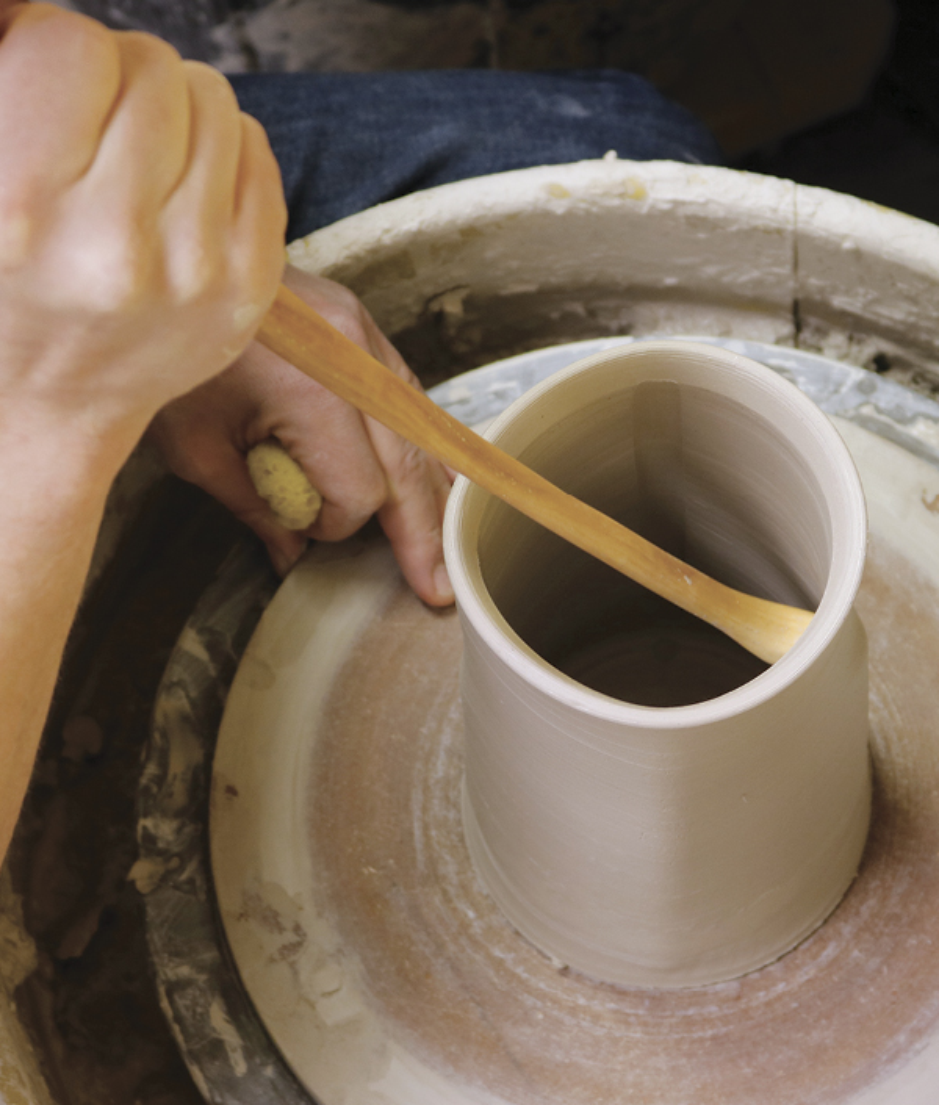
- Would you say the tapered wooden stick or the yellow sponge is farther from the camera?
- the yellow sponge
